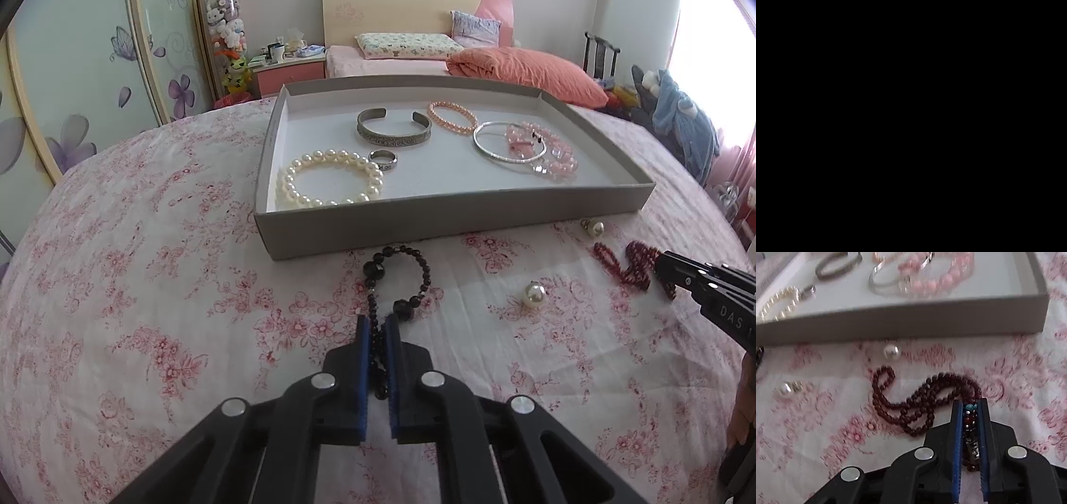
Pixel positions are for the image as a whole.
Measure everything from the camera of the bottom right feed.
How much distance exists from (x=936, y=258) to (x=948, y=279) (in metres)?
0.06

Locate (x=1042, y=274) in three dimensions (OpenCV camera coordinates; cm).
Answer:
(8.4, -6.8, 12.9)

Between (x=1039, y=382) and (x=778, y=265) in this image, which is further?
(x=778, y=265)

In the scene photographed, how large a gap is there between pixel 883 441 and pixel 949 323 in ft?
0.28

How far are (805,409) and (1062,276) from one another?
0.24 metres

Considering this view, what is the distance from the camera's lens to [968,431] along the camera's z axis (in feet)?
0.37

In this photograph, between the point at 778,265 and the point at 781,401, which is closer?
the point at 781,401

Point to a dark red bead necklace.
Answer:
(908,401)

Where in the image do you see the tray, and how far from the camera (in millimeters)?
[893,328], 165 millimeters

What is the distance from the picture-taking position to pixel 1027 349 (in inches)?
5.60

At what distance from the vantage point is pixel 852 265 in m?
0.26

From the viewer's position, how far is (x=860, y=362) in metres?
0.17

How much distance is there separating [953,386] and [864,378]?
0.207 feet

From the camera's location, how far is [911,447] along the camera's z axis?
0.425 feet

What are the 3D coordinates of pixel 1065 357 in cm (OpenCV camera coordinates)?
(9.7, -1.1, 13.0)

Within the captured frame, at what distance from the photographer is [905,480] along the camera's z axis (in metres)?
0.07

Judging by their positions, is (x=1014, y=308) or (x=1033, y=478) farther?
(x=1014, y=308)

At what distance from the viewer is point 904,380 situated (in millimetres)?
155

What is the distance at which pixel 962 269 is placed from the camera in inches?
7.59
